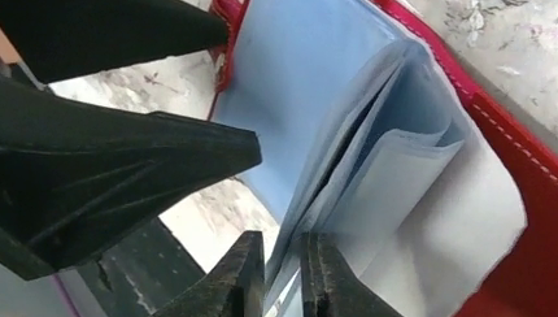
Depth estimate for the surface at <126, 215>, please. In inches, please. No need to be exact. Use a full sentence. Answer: The distance between the lens and the surface at <126, 215> is 7 in.
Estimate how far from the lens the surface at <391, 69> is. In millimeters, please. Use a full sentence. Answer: The depth of the surface at <391, 69> is 126 mm.
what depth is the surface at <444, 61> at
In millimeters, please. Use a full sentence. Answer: The z-distance from the camera to the surface at <444, 61> is 162 mm.
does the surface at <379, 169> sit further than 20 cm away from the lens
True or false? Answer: False.
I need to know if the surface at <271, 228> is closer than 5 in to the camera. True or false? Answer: False.
